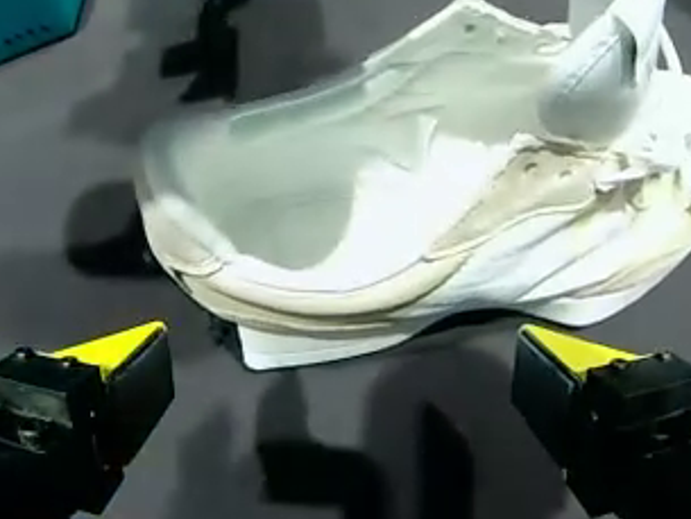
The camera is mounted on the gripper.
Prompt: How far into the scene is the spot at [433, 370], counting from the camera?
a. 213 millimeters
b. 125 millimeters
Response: a

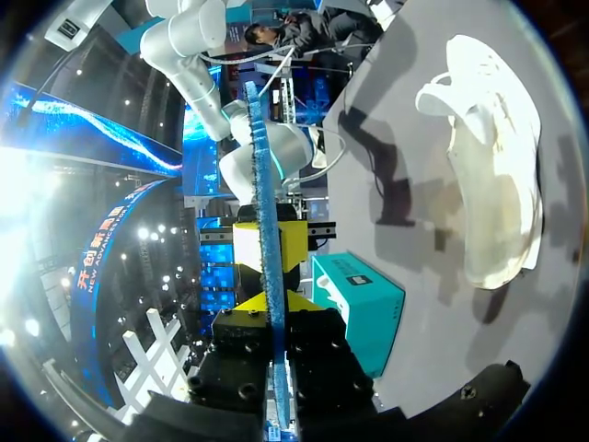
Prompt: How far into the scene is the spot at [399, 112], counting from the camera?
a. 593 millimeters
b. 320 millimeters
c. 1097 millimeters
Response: b

